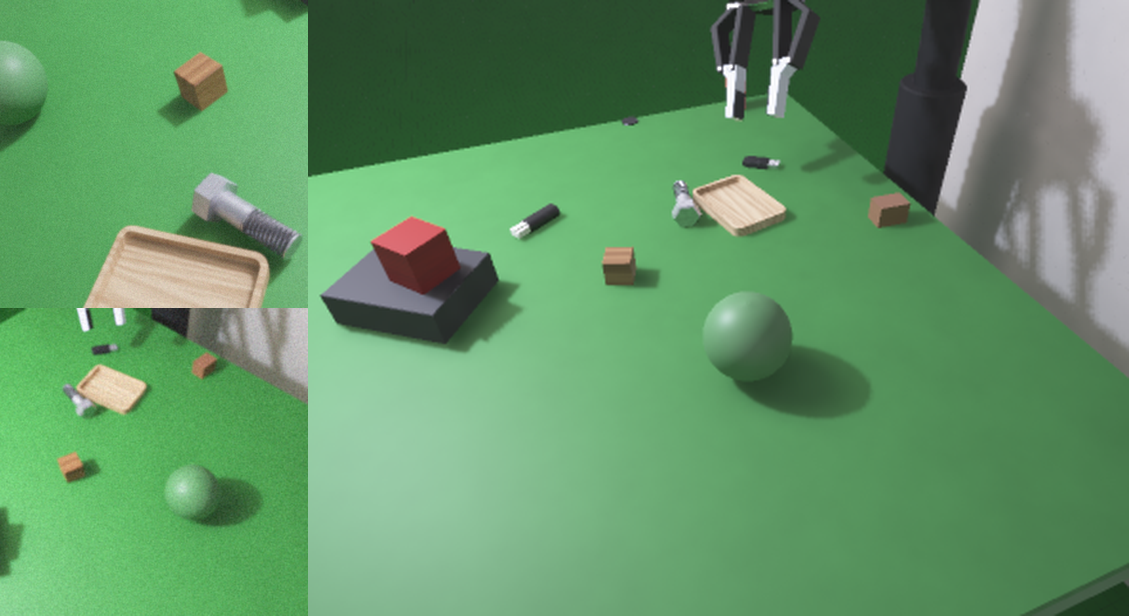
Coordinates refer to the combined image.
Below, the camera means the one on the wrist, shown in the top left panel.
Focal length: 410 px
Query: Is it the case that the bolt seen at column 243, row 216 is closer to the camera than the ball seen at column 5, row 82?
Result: Yes
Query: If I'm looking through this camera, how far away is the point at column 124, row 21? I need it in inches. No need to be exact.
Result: 16 inches
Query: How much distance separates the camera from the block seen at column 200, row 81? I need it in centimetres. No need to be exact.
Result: 29 centimetres
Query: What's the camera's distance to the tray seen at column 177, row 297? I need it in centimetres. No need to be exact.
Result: 22 centimetres
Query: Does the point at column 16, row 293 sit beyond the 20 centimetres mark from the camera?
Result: Yes
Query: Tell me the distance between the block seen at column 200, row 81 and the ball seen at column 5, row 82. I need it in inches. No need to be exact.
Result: 6 inches
